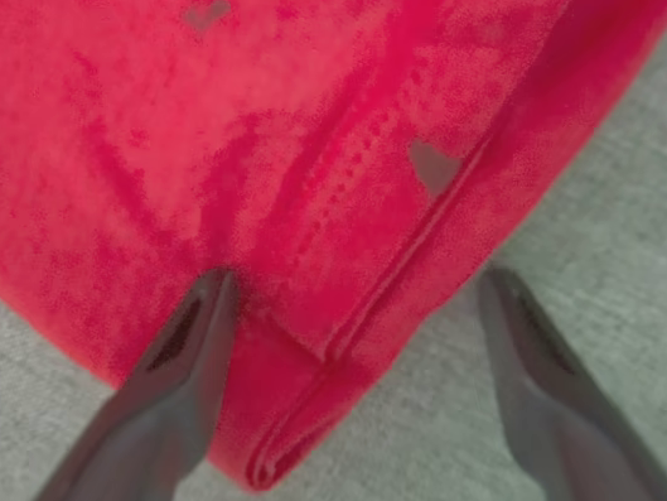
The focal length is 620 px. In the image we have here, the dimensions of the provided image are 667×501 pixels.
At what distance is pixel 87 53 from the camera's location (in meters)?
0.096

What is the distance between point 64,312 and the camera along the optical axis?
0.357ft

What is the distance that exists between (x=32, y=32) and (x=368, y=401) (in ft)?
0.265

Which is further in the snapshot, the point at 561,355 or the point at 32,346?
the point at 32,346

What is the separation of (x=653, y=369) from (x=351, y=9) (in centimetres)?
7.4

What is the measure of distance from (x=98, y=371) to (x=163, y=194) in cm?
3.6

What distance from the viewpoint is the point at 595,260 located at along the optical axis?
96mm

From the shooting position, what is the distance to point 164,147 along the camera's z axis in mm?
98

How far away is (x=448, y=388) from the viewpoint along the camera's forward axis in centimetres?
10.4

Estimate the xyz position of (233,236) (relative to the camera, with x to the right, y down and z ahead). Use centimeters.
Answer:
(-1.6, -0.2, 10.1)

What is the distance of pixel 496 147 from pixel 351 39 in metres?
0.027

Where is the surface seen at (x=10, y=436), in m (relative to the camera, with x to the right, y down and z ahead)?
(-0.062, 0.036, 0.119)

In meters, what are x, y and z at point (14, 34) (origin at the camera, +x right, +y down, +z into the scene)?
(-0.050, -0.034, 0.097)

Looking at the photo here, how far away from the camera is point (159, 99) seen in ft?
0.316

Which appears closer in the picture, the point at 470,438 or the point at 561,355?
the point at 561,355

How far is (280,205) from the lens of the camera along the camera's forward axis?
0.323 ft

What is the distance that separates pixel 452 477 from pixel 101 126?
0.084m

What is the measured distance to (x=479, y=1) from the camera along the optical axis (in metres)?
0.086

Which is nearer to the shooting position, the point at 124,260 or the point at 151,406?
the point at 151,406

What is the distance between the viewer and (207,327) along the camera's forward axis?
0.296 feet
